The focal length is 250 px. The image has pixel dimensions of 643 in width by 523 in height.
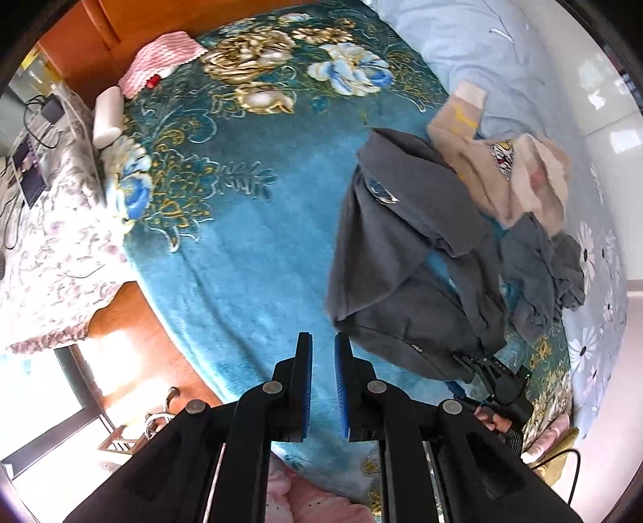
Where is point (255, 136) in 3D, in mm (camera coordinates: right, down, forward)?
(-113, -244, 383)

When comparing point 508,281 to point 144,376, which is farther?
point 144,376

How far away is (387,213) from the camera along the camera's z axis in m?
0.33

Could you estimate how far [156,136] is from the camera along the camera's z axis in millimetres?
351

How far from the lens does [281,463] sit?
1.159 feet

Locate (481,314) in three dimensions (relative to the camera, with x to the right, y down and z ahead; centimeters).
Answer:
(26.2, 6.4, 33.4)

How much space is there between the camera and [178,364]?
84.9 cm

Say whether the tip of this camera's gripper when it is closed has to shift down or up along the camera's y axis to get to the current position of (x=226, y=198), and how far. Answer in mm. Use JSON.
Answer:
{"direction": "up", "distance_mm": 156}

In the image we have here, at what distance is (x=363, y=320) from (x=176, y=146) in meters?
0.45

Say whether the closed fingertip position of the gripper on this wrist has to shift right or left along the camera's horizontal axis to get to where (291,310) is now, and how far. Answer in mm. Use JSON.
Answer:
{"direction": "left", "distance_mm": 42}

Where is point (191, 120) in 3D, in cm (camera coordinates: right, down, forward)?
(-24.8, -29.8, 36.5)

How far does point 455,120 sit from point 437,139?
99 mm

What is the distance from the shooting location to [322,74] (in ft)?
1.34

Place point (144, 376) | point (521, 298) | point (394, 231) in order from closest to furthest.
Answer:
point (394, 231)
point (521, 298)
point (144, 376)

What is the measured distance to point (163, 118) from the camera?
1.159 feet

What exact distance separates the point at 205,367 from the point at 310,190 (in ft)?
1.10

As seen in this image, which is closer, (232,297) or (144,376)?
(232,297)

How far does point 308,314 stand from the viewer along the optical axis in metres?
0.38

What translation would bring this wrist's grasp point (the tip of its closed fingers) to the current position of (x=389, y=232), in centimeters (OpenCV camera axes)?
(9.6, -9.2, 19.8)

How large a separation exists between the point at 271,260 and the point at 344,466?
408 mm

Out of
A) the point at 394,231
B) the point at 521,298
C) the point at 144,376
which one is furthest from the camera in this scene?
the point at 144,376

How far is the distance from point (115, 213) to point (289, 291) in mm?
367

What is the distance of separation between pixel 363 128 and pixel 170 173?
1.207ft

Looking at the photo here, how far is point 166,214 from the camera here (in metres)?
0.35

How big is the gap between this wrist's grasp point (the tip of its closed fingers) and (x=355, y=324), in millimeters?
246

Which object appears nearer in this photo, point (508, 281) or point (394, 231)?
point (394, 231)

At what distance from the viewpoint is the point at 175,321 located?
0.34m
